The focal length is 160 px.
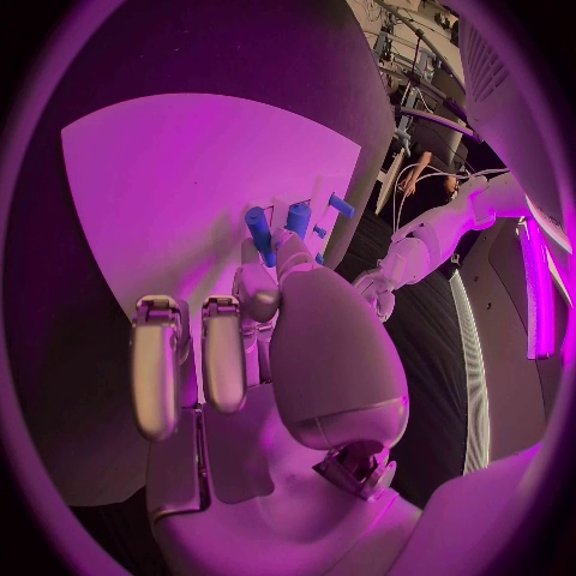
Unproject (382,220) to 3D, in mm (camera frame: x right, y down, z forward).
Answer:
(1458, -796, 2044)

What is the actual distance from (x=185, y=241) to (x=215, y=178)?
41mm

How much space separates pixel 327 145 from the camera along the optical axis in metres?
0.172

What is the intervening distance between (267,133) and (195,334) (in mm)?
167

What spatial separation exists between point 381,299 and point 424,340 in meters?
1.446

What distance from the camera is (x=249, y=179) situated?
115mm

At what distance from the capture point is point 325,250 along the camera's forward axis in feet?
1.429

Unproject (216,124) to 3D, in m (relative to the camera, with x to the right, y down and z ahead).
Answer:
(-0.040, -0.078, 0.072)

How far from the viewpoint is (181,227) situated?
91 mm

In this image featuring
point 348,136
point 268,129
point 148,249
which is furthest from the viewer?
point 348,136

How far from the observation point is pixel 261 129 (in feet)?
0.318

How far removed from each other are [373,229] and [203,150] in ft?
7.311

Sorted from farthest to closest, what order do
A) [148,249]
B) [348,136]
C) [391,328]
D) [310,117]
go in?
[391,328], [348,136], [310,117], [148,249]

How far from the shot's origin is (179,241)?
9.4 centimetres

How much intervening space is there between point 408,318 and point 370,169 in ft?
4.374

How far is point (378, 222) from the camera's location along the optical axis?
6.564ft

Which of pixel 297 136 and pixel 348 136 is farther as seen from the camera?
pixel 348 136

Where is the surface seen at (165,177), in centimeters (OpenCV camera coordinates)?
(-6.5, -4.8, 6.6)

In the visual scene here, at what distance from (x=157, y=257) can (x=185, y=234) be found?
0.074 feet

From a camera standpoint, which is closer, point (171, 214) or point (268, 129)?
point (171, 214)

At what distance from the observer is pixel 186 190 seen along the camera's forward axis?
0.266ft

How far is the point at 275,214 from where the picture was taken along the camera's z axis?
143mm

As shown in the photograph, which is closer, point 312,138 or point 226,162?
point 226,162
